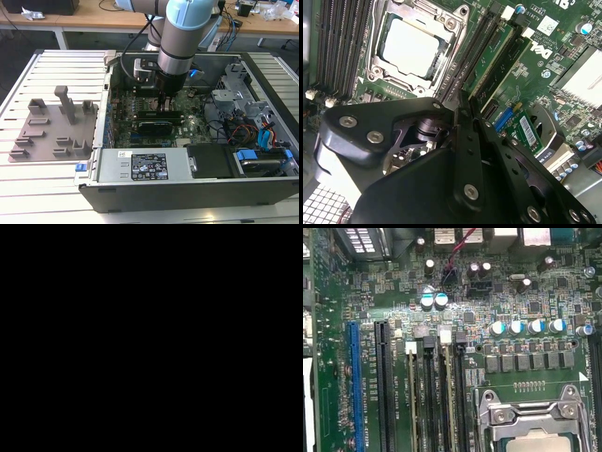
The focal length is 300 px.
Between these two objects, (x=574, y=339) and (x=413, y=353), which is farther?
(x=574, y=339)

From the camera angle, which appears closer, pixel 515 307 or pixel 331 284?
pixel 331 284

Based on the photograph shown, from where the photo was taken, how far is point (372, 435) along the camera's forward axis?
18.6cm

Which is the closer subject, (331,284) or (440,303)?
(331,284)

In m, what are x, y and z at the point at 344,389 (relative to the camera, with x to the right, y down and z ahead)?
(-0.058, 0.027, 0.156)

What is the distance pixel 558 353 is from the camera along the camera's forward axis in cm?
20.3

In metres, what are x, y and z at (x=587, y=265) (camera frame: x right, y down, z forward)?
(0.095, -0.053, 0.216)

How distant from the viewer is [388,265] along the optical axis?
0.200 metres

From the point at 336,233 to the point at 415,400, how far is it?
0.347ft

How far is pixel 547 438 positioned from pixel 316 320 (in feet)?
0.510

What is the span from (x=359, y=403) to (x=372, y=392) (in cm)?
1.2

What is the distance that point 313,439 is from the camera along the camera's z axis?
118mm

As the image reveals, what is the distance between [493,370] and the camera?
0.196 meters

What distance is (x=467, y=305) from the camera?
20.3 cm

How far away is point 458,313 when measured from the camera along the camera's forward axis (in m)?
0.201

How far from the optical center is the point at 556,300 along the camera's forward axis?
210 mm

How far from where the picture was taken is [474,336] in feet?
0.659

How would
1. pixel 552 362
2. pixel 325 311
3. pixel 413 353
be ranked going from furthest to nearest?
pixel 552 362, pixel 413 353, pixel 325 311

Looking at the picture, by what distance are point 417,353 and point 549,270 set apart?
10.9cm

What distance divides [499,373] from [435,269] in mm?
83

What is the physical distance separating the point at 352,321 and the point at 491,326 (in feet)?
0.296

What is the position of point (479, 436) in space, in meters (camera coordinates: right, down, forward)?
(0.017, 0.062, 0.190)

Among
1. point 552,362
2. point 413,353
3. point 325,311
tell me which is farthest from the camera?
point 552,362
